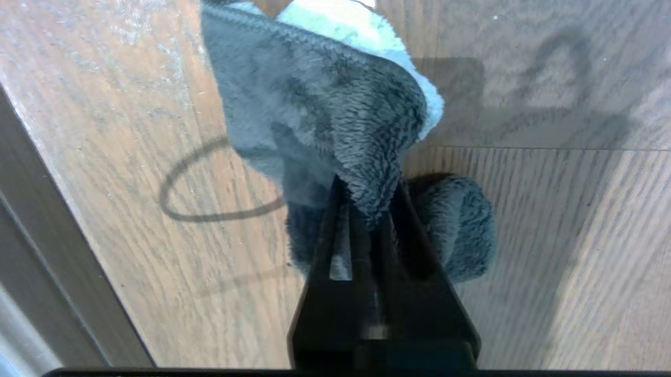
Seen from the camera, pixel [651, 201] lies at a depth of 17.1 centimetres.
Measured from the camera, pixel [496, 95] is 15.7 centimetres away.
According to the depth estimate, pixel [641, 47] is 13.7 centimetres from the camera.
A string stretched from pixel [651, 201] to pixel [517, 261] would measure 7.0 centimetres.
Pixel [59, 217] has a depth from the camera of 23.3 centimetres.
